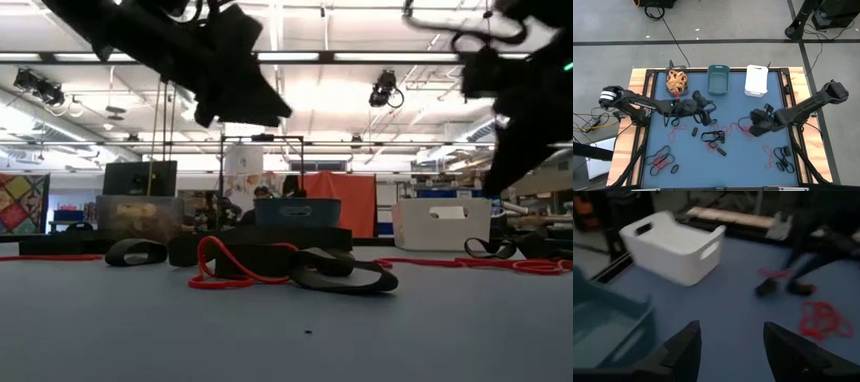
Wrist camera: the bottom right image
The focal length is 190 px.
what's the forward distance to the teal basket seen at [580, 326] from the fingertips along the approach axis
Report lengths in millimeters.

About 180 millimetres

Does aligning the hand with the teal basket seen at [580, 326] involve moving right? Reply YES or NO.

NO

